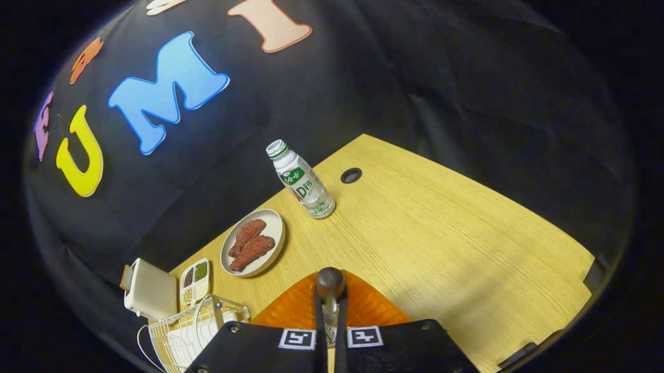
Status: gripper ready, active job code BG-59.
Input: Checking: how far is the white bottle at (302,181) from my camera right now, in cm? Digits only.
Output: 37.0
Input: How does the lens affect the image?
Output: The wide-angle lens bends the scene and leaves the corners dark.
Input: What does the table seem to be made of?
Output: The table seems to be made of light-coloured wood.
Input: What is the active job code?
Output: The active job code is BG-59.
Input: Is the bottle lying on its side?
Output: No, it's upright.
